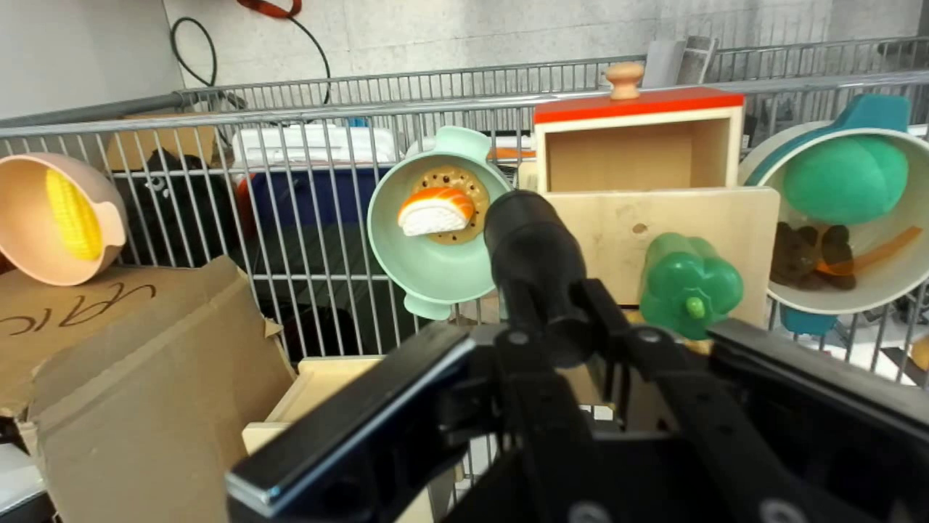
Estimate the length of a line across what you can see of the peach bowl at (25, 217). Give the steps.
Physical size: about 11.8 cm
Edges: (63, 155), (63, 286)
Apparent size = 286 - 155 = 131 px
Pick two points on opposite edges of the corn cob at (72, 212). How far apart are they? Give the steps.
Physical size: about 8.1 cm
Edges: (59, 173), (90, 260)
Apparent size = sqrt((90 - 59)^2 + (260 - 173)^2) = 92 px
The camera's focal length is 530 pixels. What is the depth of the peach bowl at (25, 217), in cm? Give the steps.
Distance = focal length * physical size / apparent size = 530 * 11.8 / 131 = 47.7 cm
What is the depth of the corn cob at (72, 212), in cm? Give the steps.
Distance = focal length * physical size / apparent size = 530 * 8.1 / 92 = 46.7 cm
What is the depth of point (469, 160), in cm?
37.5
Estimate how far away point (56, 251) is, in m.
0.491
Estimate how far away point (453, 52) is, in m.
1.081
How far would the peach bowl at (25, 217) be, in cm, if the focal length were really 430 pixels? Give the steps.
Distance = focal length * physical size / apparent size = 430 * 11.8 / 131 = 38.7 cm
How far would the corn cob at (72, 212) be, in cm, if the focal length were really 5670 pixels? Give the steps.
Distance = focal length * physical size / apparent size = 5670 * 8.1 / 92 = 499.2 cm
